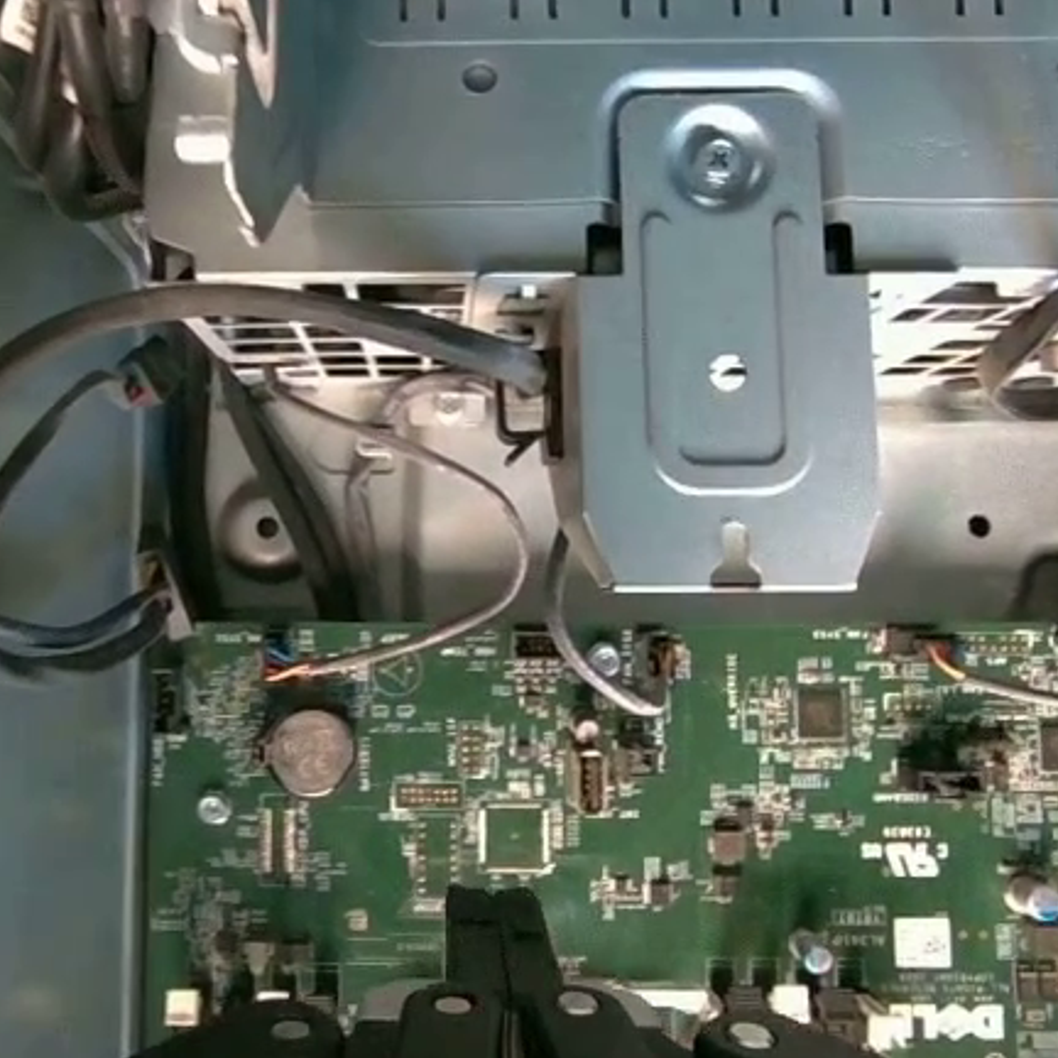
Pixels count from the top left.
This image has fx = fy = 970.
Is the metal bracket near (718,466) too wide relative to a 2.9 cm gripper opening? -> Yes.
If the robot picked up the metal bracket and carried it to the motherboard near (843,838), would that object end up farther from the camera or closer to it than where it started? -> Farther.
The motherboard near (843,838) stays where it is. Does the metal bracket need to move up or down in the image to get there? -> Down.
